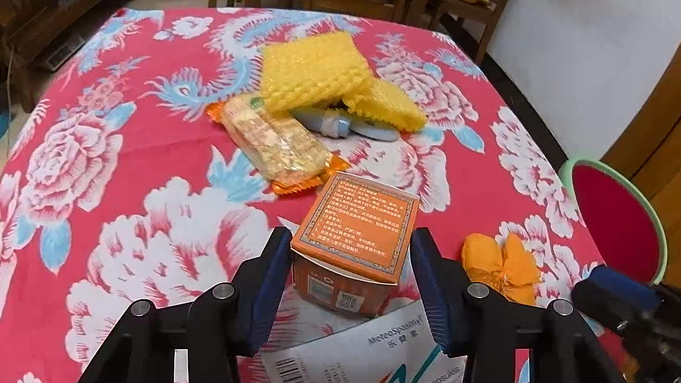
the orange box at [351, 239] distance from viewpoint:
114 millimeters
the yellow knitted cloth at [303, 72] grip opening:
78 millimeters
the orange box at [351, 239] aperture needed:
44 millimeters
